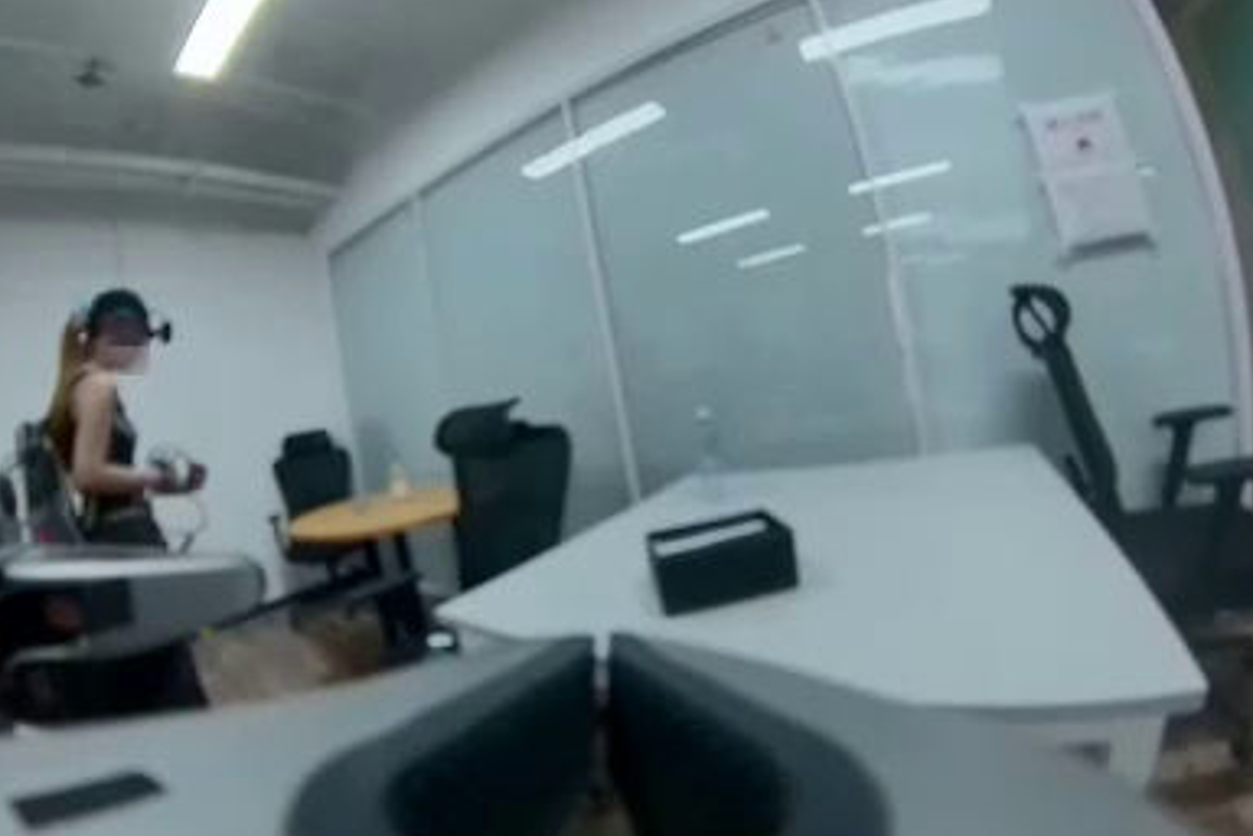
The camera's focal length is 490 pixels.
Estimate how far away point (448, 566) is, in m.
2.720
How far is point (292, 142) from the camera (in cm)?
306.2
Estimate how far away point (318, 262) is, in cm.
324.9
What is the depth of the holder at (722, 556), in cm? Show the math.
Actual size ~ 19.9 cm
Edges: (653, 576), (794, 546)
Size in pixels = sqrt((794 - 653)**2 + (576 - 546)**2) = 144 px
Distance = focal length * actual size / size in pixels = 490 * 19.9 / 144 = 67.7 cm
